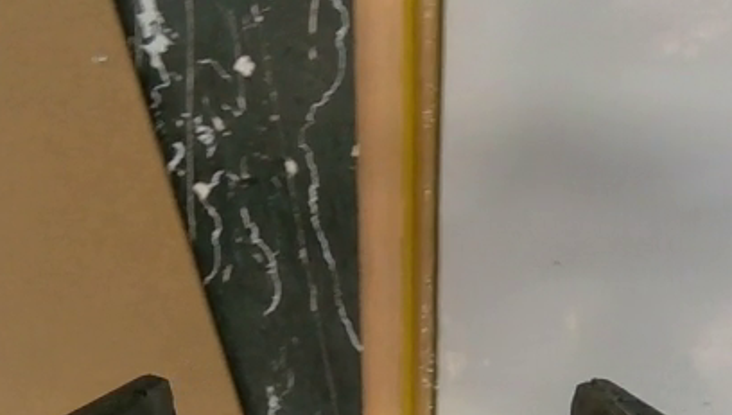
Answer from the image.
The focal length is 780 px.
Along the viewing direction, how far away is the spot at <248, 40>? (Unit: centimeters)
I'd say 26.3 centimeters.

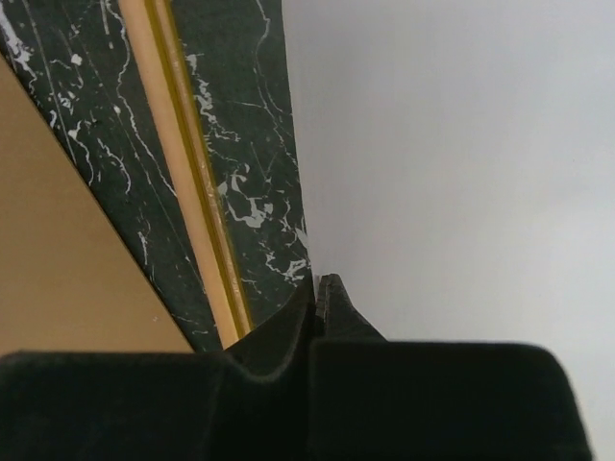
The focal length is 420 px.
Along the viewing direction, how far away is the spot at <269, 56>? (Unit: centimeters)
I'd say 24.8 centimeters.

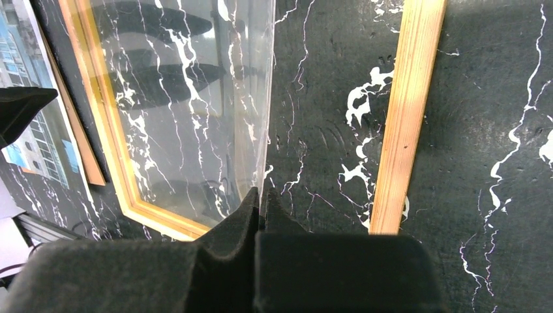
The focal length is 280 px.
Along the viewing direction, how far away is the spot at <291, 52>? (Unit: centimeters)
I'd say 19.9 centimeters.

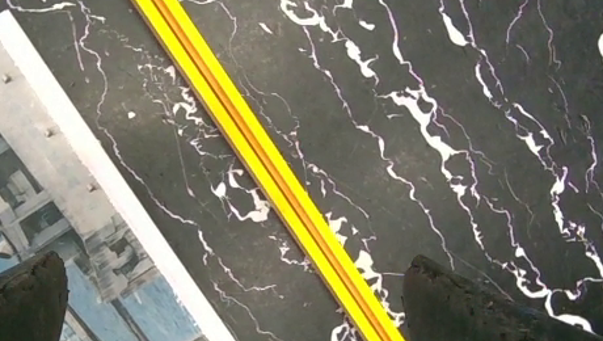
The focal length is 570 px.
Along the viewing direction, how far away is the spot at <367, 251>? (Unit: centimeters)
I'd say 39.8 centimeters.

